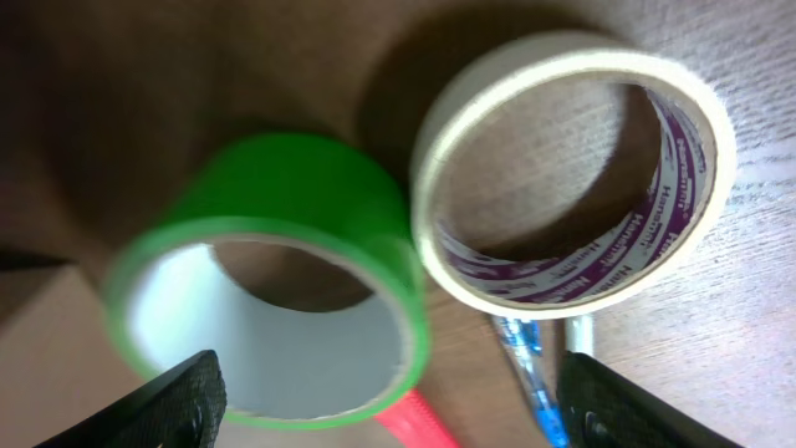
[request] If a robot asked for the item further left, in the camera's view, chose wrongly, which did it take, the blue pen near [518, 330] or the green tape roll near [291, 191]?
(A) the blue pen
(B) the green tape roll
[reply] A
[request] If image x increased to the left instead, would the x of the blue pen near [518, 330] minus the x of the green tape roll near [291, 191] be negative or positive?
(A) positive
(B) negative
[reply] B
